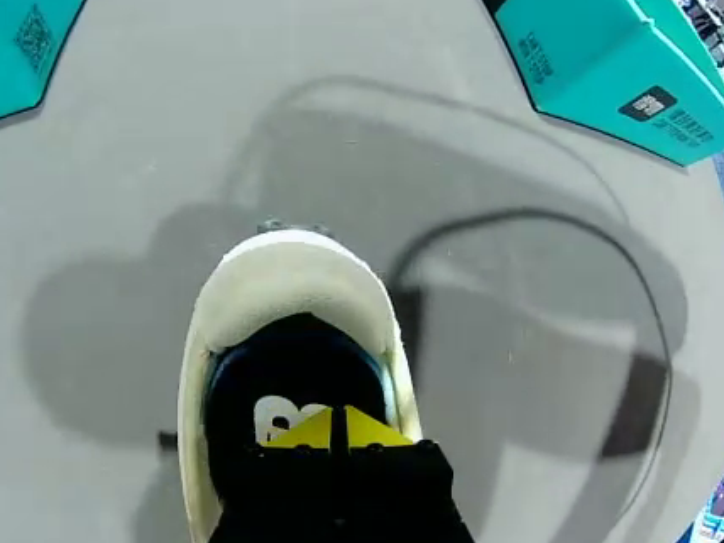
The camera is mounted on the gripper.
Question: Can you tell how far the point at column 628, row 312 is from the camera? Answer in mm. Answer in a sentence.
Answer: In camera coordinates, the point at column 628, row 312 has a depth of 262 mm.

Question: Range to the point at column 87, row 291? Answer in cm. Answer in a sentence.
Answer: Relative to the camera, the point at column 87, row 291 sits at a depth of 15.7 cm.

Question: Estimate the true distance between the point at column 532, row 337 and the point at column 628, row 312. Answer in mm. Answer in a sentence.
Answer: The segment joining the point at column 532, row 337 and the point at column 628, row 312 has a length of 134 mm.

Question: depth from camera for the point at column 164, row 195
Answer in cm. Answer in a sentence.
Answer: In this image, the depth of the point at column 164, row 195 is roughly 17.8 cm.

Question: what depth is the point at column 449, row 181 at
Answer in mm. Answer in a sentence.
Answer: In this image, the depth of the point at column 449, row 181 is roughly 227 mm.

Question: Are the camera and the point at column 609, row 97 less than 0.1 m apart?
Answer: No

